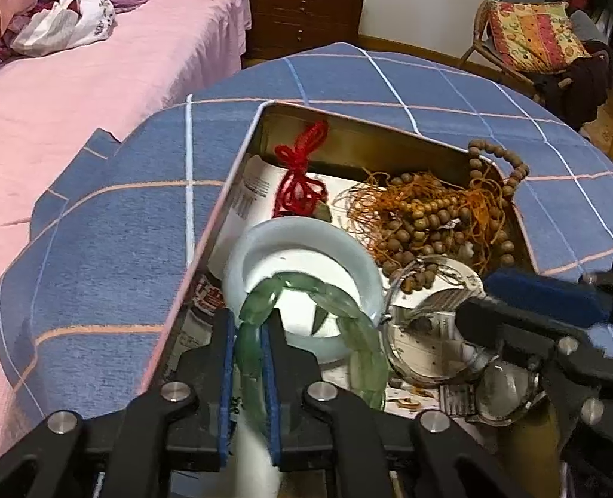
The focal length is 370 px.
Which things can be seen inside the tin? The tin holds a green beaded bracelet, a pale bangle, silver-coloured rings, brown beads with orange tassels and a red knotted cord.
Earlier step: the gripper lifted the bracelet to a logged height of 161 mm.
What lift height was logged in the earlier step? 161 mm
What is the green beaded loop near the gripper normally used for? Wearing on the wrist
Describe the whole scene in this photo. A metal tin holding bracelets, beads and a red knotted cord sits on a table covered with a blue checked cloth. Black gripper fingers reach in over the tin, close to a green beaded bracelet. Behind the table are a pink-covered surface, a dark wooden piece of furniture and a chair with a patterned cushion.
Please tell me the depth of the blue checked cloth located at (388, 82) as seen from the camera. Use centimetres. 31.9
